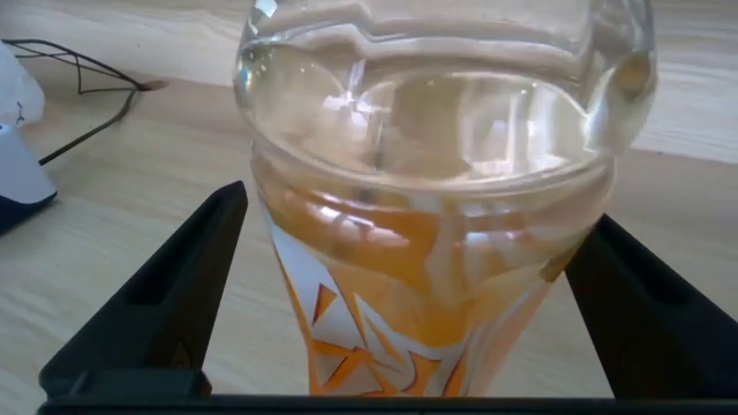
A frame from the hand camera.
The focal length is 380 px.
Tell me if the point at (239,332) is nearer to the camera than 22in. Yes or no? Yes
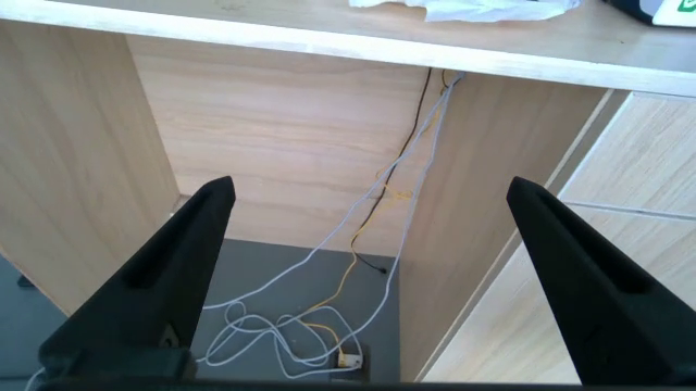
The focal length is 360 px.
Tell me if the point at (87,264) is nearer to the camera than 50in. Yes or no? Yes
